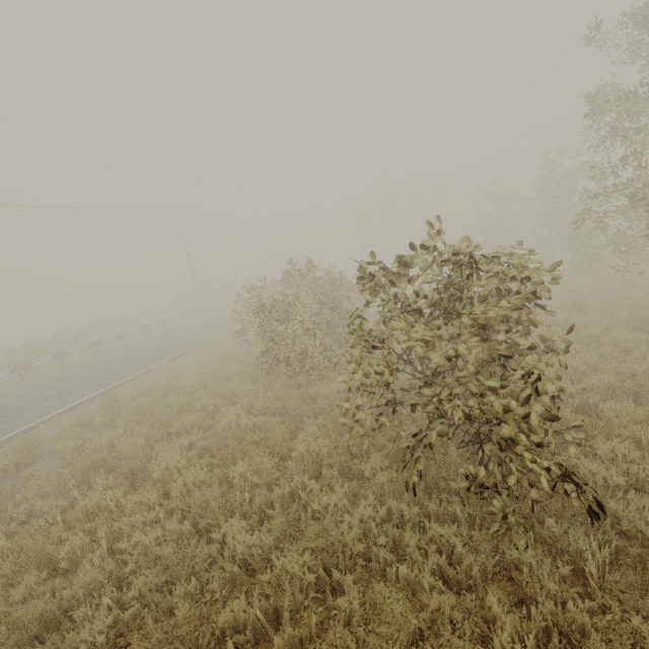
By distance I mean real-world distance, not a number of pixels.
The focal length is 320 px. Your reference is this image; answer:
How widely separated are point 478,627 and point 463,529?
0.93m

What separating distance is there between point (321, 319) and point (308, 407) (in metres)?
3.46

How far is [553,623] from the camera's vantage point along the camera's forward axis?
2.98m

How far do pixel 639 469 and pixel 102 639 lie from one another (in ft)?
22.6

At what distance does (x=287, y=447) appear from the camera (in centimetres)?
601

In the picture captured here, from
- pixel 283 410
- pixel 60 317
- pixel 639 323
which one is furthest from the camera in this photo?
pixel 60 317

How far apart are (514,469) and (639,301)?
10.6 m

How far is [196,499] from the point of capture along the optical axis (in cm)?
485

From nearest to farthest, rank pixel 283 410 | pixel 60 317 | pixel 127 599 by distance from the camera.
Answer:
1. pixel 127 599
2. pixel 283 410
3. pixel 60 317

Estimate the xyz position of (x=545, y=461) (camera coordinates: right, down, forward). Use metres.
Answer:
(2.22, 1.39, 3.27)

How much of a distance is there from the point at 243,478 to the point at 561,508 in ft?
15.0

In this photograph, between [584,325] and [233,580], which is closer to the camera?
[233,580]

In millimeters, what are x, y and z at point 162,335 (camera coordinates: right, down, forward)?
(-11472, 755, 23016)

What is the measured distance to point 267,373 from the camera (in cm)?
1013

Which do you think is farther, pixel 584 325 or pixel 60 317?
pixel 60 317

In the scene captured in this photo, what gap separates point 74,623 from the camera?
396 cm

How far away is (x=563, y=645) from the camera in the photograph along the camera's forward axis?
2.67 m

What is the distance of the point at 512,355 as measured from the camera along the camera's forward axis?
375 cm

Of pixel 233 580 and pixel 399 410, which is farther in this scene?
pixel 399 410

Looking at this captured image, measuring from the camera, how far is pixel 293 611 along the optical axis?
3609mm

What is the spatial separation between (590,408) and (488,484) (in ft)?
12.1

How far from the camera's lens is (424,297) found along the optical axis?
4676 millimetres
